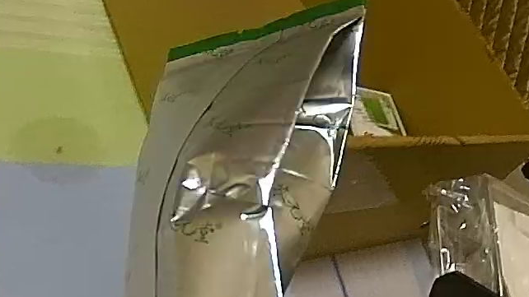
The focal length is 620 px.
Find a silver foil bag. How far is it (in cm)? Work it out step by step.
Location: (241, 155)
Edge pixels: (130, 231), (300, 256)
Span in the image = sqrt((300 - 130)**2 + (256 - 231)**2) = 172 px
Real span ~ 3.8 cm
Distance = focal length * real span / span in the image = 620 * 3.8 / 172 = 13.7 cm
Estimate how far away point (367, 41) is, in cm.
50.1
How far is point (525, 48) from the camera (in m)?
0.764
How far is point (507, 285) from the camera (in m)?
0.186
